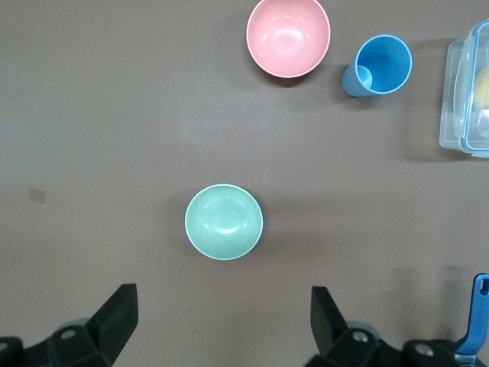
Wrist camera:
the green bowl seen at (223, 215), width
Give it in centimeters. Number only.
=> 13.9
